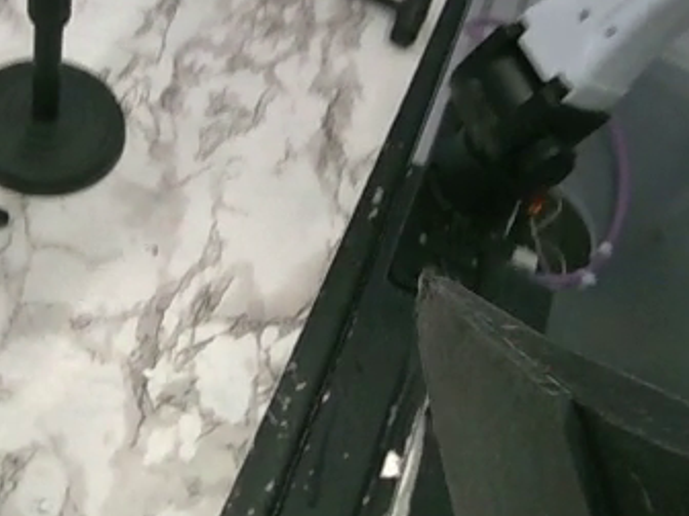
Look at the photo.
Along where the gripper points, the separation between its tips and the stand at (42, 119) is 11.9 in.
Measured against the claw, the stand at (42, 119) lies left.
